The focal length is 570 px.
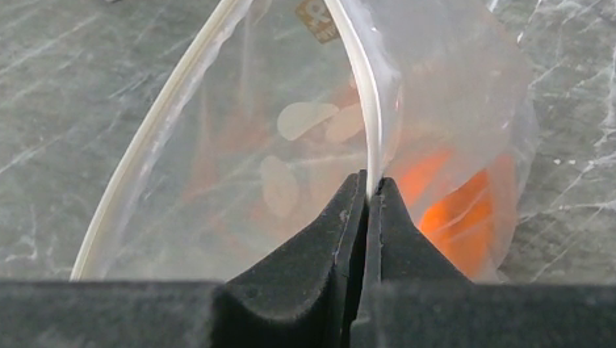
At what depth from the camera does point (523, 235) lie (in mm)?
379

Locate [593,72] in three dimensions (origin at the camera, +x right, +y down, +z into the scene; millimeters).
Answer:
(225, -79, 417)

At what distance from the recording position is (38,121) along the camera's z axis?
0.523 m

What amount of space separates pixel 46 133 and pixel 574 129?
17.00 inches

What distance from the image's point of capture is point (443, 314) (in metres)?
0.033

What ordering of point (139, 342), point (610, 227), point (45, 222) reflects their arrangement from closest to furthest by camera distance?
point (139, 342)
point (610, 227)
point (45, 222)

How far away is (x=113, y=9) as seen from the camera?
56.5cm

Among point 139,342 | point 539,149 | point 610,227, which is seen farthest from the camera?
point 539,149

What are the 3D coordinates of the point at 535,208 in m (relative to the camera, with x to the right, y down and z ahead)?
(0.160, 0.025, 0.386)

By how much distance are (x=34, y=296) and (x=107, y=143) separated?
1.584ft

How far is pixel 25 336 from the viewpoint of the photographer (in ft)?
0.116

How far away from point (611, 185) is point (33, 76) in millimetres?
499

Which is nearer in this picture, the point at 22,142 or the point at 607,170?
the point at 607,170

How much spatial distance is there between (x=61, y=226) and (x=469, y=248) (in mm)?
342

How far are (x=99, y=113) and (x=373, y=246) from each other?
45.9 cm

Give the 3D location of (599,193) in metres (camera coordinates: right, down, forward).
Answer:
(0.205, 0.015, 0.378)

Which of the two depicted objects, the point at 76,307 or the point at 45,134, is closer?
the point at 76,307

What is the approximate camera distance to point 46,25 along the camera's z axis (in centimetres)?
57.4

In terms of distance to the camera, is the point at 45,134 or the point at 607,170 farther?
the point at 45,134

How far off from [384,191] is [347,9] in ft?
0.143

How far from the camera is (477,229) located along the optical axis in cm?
24.8

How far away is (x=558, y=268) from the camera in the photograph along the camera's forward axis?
1.197 feet

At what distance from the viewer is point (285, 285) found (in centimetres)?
8.2
